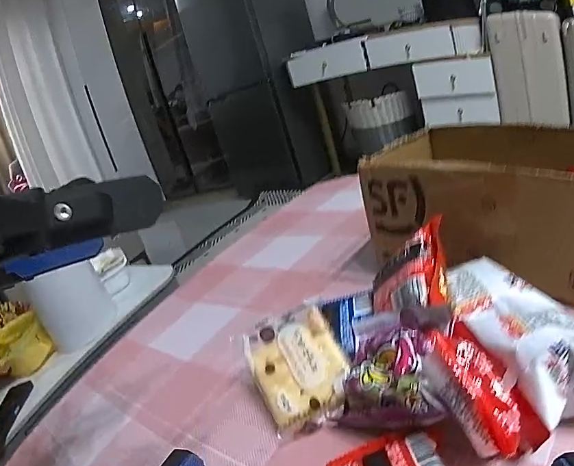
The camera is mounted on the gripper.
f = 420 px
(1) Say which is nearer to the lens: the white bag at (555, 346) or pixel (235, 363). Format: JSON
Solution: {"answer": "white bag at (555, 346)"}
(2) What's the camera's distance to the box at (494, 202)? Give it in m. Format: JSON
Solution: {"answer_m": 0.310}
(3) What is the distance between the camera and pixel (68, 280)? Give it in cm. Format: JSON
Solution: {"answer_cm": 81.8}
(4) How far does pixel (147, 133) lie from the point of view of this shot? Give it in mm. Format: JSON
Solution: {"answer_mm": 3237}
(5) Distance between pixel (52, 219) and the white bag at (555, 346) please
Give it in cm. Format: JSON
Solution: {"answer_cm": 24.3}
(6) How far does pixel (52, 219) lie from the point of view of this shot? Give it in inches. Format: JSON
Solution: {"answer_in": 4.7}
